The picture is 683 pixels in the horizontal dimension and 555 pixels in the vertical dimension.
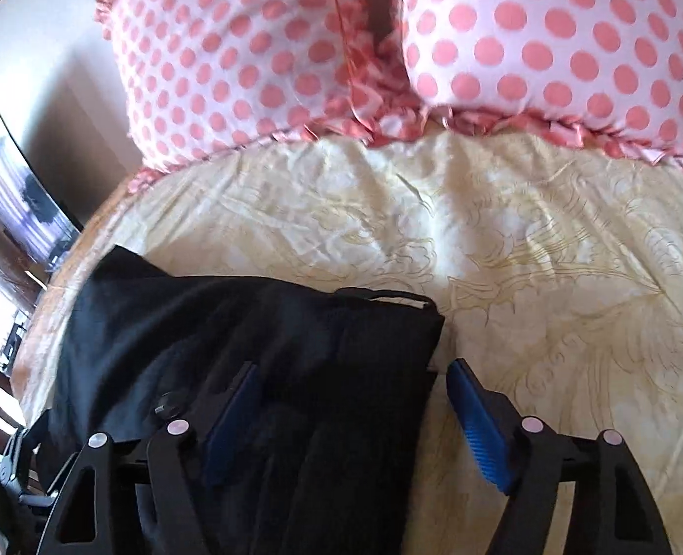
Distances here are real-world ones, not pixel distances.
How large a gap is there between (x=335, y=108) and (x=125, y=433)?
0.338 m

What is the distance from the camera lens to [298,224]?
0.230 m

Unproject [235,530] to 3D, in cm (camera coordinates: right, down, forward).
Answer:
(-4.2, 9.5, 8.1)

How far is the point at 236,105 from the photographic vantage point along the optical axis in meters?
0.315

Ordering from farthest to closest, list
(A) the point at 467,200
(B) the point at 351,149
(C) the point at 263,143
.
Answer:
(C) the point at 263,143, (B) the point at 351,149, (A) the point at 467,200

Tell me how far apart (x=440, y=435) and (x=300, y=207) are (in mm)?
195

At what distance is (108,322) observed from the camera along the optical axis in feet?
0.577

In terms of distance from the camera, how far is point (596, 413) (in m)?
0.090

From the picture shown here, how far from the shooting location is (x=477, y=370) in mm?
124

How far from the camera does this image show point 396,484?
3.74 inches

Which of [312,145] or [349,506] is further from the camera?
[312,145]

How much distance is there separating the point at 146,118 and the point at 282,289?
42.5 centimetres

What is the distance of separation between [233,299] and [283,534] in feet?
0.401

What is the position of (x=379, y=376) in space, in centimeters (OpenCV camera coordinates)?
(1.5, 3.9, 11.7)

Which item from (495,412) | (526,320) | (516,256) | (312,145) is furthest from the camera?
(312,145)

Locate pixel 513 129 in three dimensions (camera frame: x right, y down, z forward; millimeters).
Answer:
(161, -142, 231)

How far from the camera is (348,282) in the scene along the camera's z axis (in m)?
0.180

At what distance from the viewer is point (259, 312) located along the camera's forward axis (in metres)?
0.153

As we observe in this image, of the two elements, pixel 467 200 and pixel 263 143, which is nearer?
pixel 467 200

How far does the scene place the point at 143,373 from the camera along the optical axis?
0.144 m

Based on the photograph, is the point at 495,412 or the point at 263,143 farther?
the point at 263,143

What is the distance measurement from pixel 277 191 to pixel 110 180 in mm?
819

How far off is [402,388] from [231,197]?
0.258 metres
